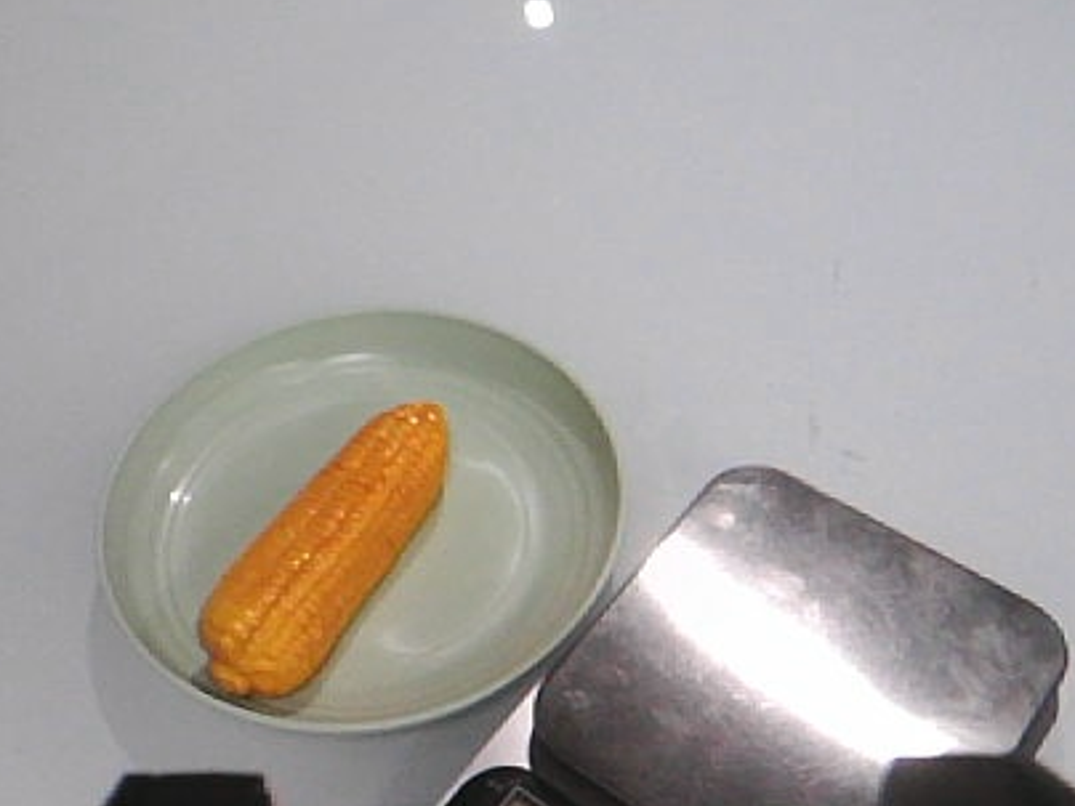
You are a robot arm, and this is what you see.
longest dimension the corn
=> 13.3 cm
The plate is how far from the camera?
=> 49.6 cm
I need the width of the corn.
=> 4.3 cm
How about the plate, does it exceed 8.1 cm across?
=> yes
Quick check: how far is the corn seen at (296, 586) from the plate seen at (509, 565)?
=> 8.7 cm
